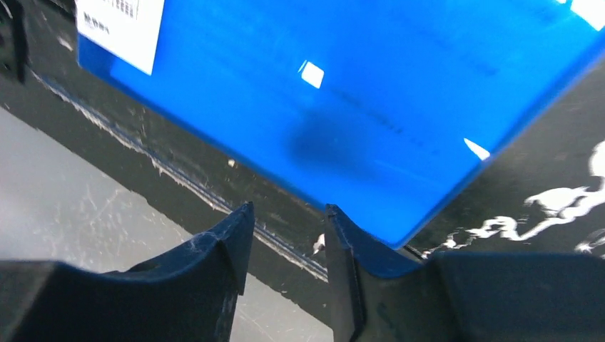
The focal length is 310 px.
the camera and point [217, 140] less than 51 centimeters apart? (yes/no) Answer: yes
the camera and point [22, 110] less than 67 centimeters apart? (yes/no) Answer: yes
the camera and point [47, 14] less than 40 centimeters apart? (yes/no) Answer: yes
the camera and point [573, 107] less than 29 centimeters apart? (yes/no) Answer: yes
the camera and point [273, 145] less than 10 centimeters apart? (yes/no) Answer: no
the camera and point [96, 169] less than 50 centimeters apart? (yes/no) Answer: yes
